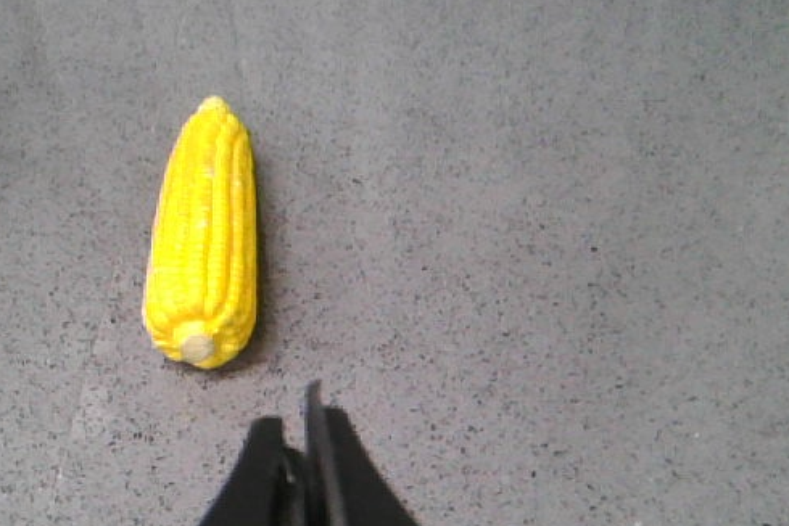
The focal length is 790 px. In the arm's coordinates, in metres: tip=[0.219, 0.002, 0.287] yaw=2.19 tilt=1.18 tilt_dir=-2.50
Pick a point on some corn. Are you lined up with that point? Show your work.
Corn: at (202, 237)
Where the gripper would land, going straight down: below the picture
Offset right in the picture ~ -0.050 m
Offset up in the picture ~ 0.195 m
Picture right, in the arm's axes = (cos(yaw), sin(yaw)) = (cos(2.19), sin(2.19)) = (-0.580, 0.814)
Picture up, in the arm's axes = (-sin(yaw), cos(yaw)) = (-0.814, -0.580)
Move = offset right * picture right + offset up * picture up = -0.050 * (-0.580, 0.814) + 0.195 * (-0.814, -0.580) = (-0.130, -0.154) m
New position = tip + move = (0.219, 0.002) + (-0.130, -0.154) = (0.089, -0.152) m
Length of the move = sqrt((-0.130)**2 + (-0.154)**2) = 0.202 m
Lined up (within 0.02 m)? 0.202 >= 0.02, so no
